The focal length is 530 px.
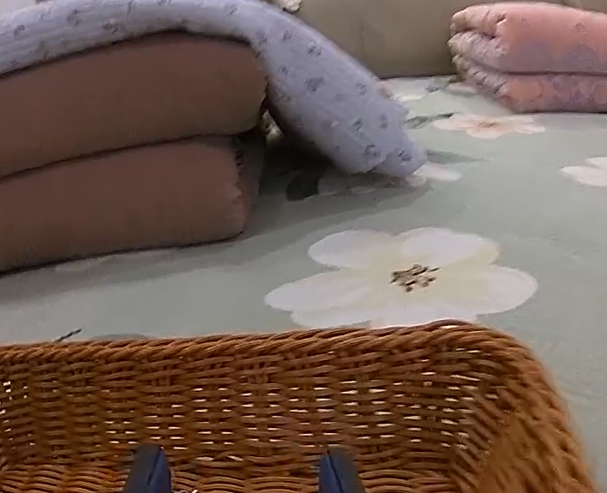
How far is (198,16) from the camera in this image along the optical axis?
0.472m

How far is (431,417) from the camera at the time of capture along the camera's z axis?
0.702 ft

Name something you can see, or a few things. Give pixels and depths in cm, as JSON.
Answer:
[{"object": "brown wicker basket", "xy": [249, 375], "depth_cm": 22.5}]

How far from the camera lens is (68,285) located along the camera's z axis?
0.473m

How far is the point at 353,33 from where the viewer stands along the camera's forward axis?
4.749 ft

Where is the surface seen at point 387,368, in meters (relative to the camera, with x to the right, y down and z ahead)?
(0.036, 0.051, 0.217)

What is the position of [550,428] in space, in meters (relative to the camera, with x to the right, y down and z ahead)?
(0.085, 0.057, 0.155)

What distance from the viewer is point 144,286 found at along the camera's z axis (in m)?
0.445

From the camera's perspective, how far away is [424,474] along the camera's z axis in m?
0.208

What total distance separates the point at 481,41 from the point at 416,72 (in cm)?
40.0

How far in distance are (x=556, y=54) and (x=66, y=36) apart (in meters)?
0.887

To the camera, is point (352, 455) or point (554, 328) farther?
point (554, 328)

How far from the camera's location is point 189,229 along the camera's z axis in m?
0.514

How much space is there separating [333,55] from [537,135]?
17.09 inches

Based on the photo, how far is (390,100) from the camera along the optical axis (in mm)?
553

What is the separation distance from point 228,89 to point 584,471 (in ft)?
1.496

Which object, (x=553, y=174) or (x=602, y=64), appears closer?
(x=553, y=174)
